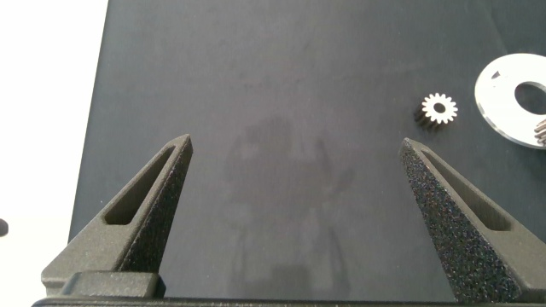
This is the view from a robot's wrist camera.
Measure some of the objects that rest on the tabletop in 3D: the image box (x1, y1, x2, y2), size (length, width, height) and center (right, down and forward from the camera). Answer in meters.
- small metal gear: [415, 93, 458, 128], [0.042, 0.039, 0.027], [0.208, -0.052, 0.355] m

